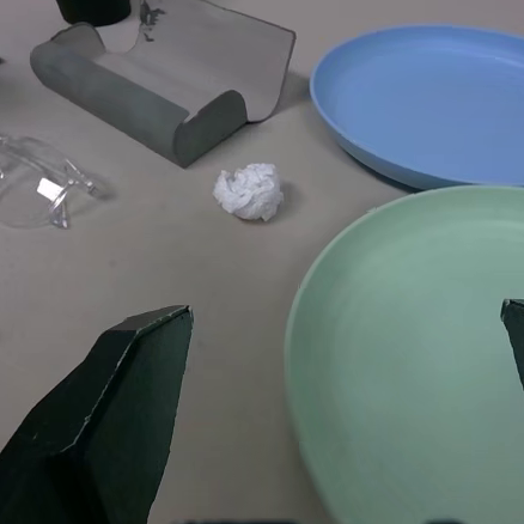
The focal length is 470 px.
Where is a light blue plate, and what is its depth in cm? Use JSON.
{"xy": [438, 107], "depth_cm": 31.5}
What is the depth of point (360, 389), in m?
0.184
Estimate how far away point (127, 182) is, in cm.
26.8
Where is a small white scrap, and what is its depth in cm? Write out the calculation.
Position in the image: (249, 194)
Edge pixels: (213, 192), (281, 192)
Apparent size = 281 - 213 = 68 px
Physical size ≈ 3.5 cm
Depth = focal length × physical size / apparent size = 470 × 3.5 / 68 = 24.2 cm
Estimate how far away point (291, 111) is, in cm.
31.3
